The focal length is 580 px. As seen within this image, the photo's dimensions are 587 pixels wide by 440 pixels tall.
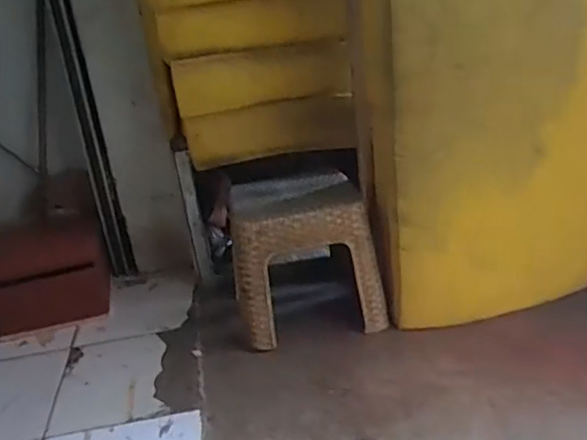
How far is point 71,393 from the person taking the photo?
1.163 m

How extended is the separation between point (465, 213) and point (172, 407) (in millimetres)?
682

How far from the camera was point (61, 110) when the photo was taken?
1.494 metres

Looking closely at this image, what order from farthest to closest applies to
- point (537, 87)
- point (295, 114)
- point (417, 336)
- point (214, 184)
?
1. point (214, 184)
2. point (295, 114)
3. point (417, 336)
4. point (537, 87)

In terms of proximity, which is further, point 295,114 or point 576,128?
point 295,114

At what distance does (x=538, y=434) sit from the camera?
948mm

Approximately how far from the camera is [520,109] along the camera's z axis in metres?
1.096

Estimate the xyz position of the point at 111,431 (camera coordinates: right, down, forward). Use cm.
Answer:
(-32.9, 38.3, 104.2)

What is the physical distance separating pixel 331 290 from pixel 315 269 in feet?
0.244

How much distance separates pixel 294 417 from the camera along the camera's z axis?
105.4 cm

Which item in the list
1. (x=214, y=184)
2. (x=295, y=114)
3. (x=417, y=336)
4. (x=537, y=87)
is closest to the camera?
(x=537, y=87)

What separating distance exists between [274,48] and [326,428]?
0.806m

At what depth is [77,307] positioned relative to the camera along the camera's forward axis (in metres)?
1.448

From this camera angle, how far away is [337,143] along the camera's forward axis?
4.634 ft

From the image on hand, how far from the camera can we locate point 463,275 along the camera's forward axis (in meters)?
1.217

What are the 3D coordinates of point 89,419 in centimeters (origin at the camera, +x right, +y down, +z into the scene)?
(-38.4, 37.5, 108.1)

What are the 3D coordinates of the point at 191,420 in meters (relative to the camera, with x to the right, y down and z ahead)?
(-0.188, 0.370, 1.066)

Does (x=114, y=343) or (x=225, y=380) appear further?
(x=114, y=343)

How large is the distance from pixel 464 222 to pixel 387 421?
1.373ft

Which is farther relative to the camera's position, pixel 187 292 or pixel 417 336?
pixel 187 292

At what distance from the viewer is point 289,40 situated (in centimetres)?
130.0

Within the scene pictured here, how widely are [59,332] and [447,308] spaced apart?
2.904 feet

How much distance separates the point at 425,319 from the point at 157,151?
2.717 ft
